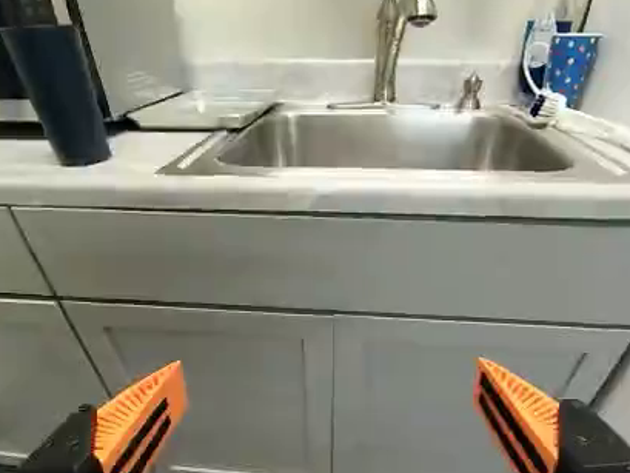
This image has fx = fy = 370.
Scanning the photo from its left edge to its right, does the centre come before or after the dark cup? After.
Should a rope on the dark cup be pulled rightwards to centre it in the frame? Yes.
